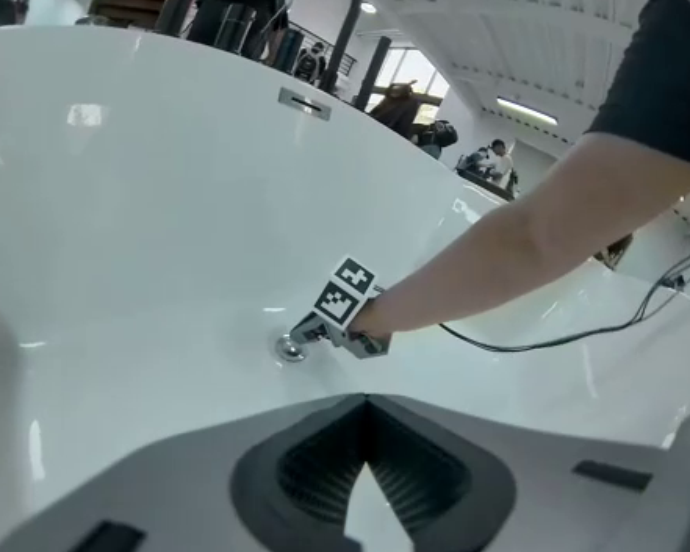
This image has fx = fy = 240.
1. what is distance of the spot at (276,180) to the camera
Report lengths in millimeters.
397 millimeters.
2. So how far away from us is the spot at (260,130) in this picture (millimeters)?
339 millimeters.
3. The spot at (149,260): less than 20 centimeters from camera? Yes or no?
No.
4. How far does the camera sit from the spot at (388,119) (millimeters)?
1360 millimeters.
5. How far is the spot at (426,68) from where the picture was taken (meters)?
2.812 meters.
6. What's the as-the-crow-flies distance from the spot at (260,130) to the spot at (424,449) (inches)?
17.1 inches.
